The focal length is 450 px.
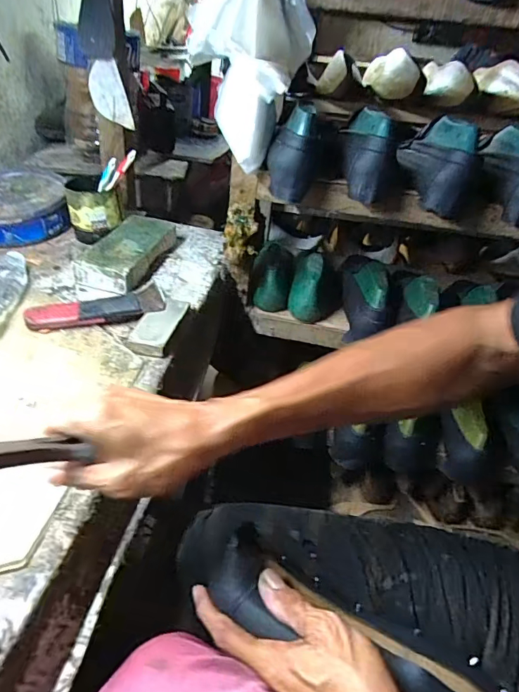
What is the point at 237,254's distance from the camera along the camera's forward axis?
0.690 metres

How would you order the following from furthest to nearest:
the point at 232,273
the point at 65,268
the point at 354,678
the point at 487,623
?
the point at 232,273 → the point at 65,268 → the point at 487,623 → the point at 354,678

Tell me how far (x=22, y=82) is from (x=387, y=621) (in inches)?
49.88

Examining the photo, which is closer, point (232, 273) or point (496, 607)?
point (496, 607)

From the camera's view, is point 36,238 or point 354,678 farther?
point 36,238

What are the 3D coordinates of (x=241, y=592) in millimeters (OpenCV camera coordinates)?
(-15, 200, 382)

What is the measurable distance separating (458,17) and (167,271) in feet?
1.669

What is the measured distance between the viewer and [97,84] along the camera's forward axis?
727mm

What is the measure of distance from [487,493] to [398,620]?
708 millimetres

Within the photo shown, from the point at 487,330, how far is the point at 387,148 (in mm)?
321

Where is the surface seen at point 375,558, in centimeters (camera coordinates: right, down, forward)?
(10.7, 19.6, 43.7)

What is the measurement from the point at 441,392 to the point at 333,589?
0.657 feet

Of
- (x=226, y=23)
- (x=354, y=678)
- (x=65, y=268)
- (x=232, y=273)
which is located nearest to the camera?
(x=354, y=678)

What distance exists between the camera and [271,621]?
37.1 centimetres

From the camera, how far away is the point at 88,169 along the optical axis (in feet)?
3.194

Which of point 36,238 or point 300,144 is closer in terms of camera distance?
point 300,144

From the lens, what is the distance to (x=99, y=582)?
0.407m

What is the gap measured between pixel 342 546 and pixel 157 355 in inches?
11.49

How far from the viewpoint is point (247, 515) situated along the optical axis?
48.4cm

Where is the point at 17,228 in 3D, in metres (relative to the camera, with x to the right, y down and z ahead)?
(-0.399, -0.194, 0.707)

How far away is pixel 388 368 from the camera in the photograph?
0.366m

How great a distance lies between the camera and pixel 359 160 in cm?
58.9

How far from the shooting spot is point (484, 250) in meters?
1.091
